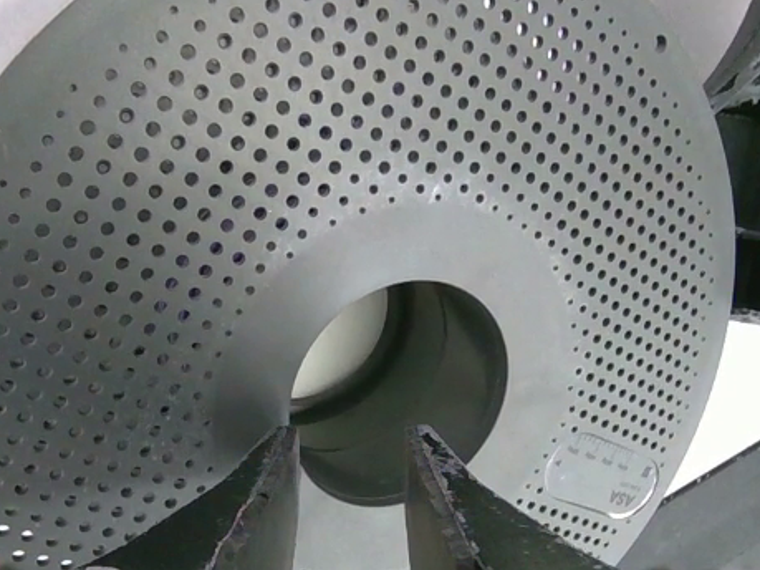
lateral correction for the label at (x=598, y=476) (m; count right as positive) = 0.07
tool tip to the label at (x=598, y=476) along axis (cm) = 2
